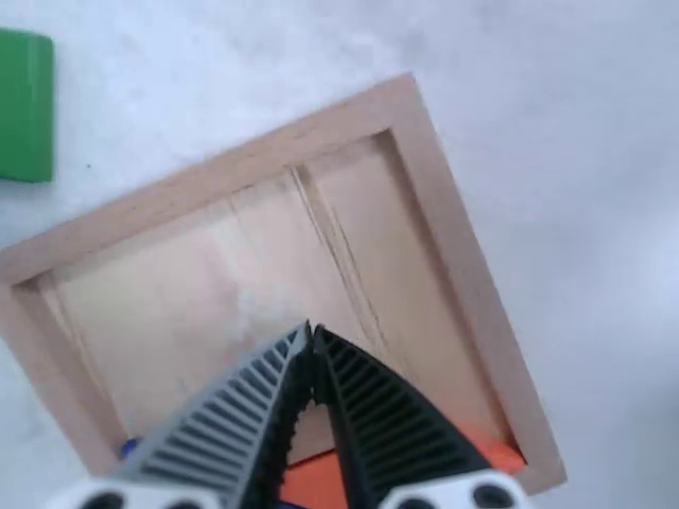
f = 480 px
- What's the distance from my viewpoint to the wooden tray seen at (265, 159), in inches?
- 5 in
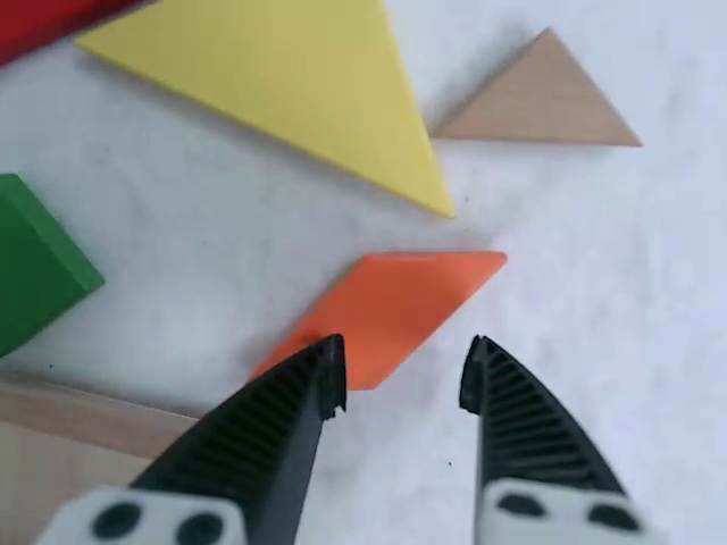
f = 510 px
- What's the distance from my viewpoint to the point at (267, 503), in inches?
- 3 in
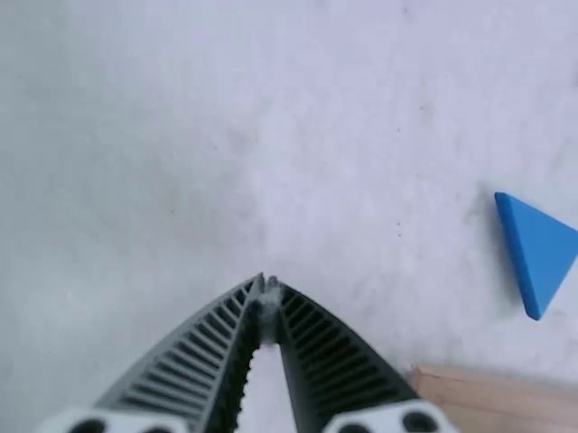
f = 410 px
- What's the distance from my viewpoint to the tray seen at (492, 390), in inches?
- 6 in
